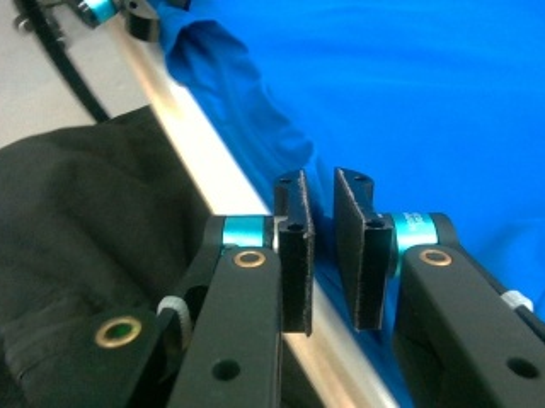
**Question:** Give the 3D distance separating the cloth at 476,102 and the spot at 206,257. Measure in centimetres.
**Answer:** about 17.6 centimetres

**Question:** Camera distance of the cloth at 476,102 in centimetres?
**Answer:** about 19.0 centimetres

**Question:** Could you check which is nearer to the camera, the spot at 458,192 or the spot at 206,257?
**Answer:** the spot at 206,257

**Question:** Is the spot at 135,158 or the spot at 300,233 the nearer one?
**Answer:** the spot at 300,233

**Question:** Which one is more in the foreground, the spot at 142,300 or the spot at 436,369?
**Answer:** the spot at 436,369

**Question:** depth of the spot at 162,170
Measure in centimetres.
**Answer:** about 33.7 centimetres

